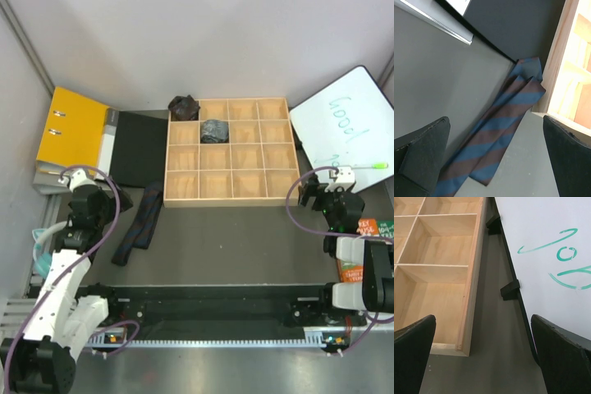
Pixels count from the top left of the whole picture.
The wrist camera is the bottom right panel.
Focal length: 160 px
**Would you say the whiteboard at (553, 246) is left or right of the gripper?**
right

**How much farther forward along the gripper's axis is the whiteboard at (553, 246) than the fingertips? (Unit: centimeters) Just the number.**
10.0

